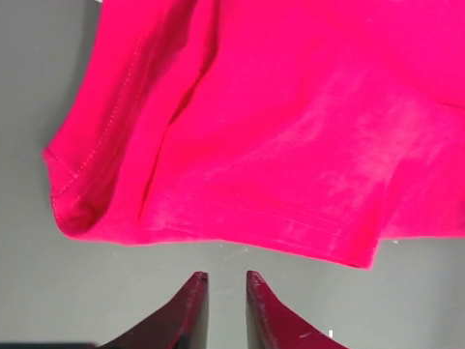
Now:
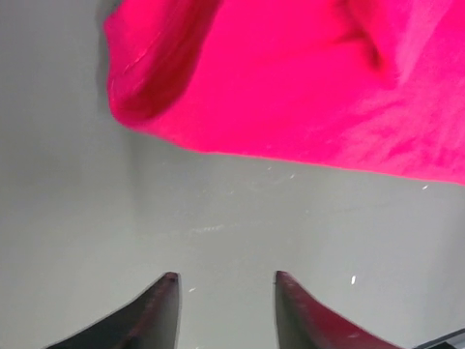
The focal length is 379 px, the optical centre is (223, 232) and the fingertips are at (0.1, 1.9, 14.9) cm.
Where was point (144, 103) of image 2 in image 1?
[84, 215]
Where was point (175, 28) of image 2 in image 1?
[103, 151]
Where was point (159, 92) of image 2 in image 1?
[98, 202]
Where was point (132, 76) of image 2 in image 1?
[70, 195]
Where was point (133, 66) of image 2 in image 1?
[69, 186]
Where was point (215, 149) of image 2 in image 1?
[152, 241]
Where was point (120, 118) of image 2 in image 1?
[65, 230]
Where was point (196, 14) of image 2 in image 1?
[121, 137]
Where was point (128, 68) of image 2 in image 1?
[64, 188]
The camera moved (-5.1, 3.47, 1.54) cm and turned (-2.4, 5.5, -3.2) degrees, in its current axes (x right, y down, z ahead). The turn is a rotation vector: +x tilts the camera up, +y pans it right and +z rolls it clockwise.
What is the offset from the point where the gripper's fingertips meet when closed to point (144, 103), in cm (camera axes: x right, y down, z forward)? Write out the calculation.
Same point in image 1: (84, 215)
Lens distortion: small
Without the rotation = (84, 215) rotated by (2.4, -5.5, 3.2) degrees = (42, 189)
Shift in x = 42 - 144 = -102 px
Pixels from centre = 42 - 223 = -181 px
Depth = (focal length · move right - pixels from centre · move ahead) / shift = (379 · (-5.1) - (-181) · 1.54) / (-102) = (-1932.9 - (-278.74)) / (-102) = -1654.16 / (-102) = 16.2 cm
Right of the camera = (x - centre x) · depth / focal length = (144 - 223) · 16.2 / 379 = -3.4 cm
Down from the camera = (y - centre y) · depth / focal length = (103 - 232) · 16.2 / 379 = -5.5 cm
Offset = (right, down, depth) - fingertips = (-3.4, -5.5, 16.2) - (0.1, 1.9, 14.9) = (-3.5, -7.4, 1.3) cm
Between the fingers? no
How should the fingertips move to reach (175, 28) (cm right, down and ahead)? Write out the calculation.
Same point in image 1: (103, 151)
Lens distortion: small
Without the rotation = (103, 151) rotated by (2.4, -5.5, 3.2) degrees = (66, 123)
Shift in x = 66 - 175 = -109 px
Pixels from centre = 66 - 223 = -157 px
Depth = (focal length · move right - pixels from centre · move ahead) / shift = (379 · (-5.1) - (-157) · 1.54) / (-109) = (-1932.9 - (-241.78)) / (-109) = -1691.12 / (-109) = 15.5 cm
Right of the camera = (x - centre x) · depth / focal length = (175 - 223) · 15.5 / 379 = -2.0 cm
Down from the camera = (y - centre y) · depth / focal length = (28 - 232) · 15.5 / 379 = -8.3 cm
Offset = (right, down, depth) - fingertips = (-2.0, -8.3, 15.5) - (0.1, 1.9, 14.9) = (-2.1, -10.2, 0.6) cm
Between the fingers? no
